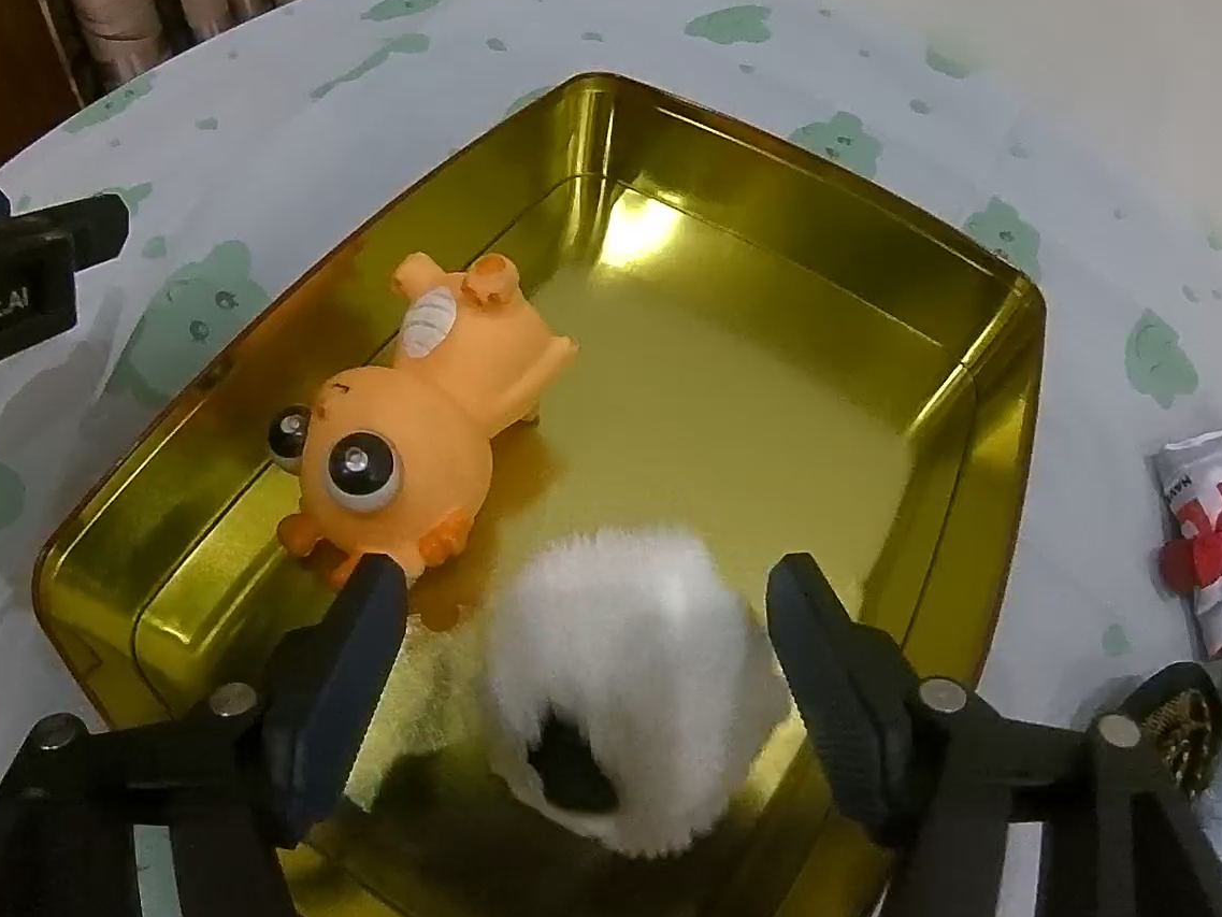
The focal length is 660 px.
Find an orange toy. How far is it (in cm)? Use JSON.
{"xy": [390, 450], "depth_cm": 13.1}
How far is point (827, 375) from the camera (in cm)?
20.9
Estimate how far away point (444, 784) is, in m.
0.14
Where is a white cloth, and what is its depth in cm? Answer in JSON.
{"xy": [259, 145], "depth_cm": 25.9}
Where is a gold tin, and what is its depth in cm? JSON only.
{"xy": [803, 363], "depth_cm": 21.1}
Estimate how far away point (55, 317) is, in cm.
9.6
